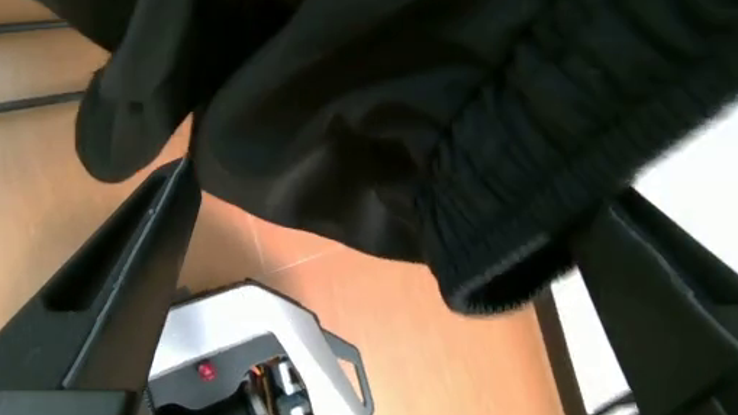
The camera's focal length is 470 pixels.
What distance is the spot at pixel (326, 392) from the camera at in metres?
0.94 m.

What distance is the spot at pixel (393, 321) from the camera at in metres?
1.32 m.

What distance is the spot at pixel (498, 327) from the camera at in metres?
1.49 m.

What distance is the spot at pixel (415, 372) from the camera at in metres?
1.33 m.

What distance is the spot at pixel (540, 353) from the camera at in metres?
1.56 m.

